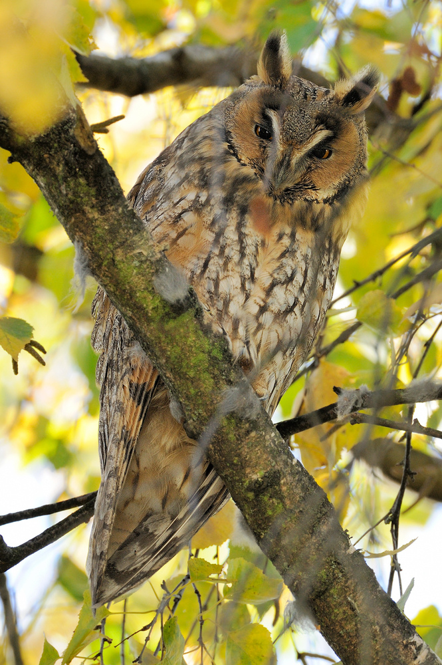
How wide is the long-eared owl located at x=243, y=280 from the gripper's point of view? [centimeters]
13 cm
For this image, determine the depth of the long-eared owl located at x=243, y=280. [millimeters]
515 mm
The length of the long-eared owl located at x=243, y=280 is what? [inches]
13 in
